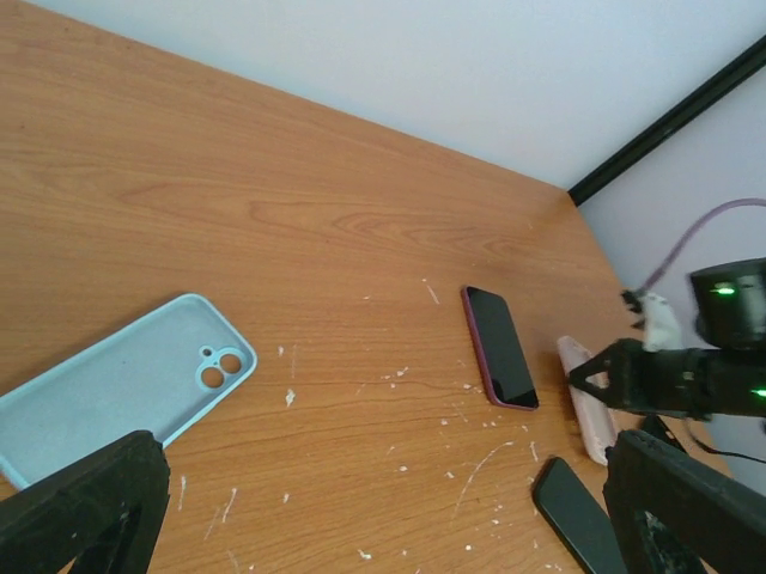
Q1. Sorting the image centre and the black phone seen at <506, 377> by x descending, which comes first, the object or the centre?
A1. The object

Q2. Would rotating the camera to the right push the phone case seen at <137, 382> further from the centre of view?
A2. Yes

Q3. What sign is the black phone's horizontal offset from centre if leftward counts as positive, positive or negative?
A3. Negative

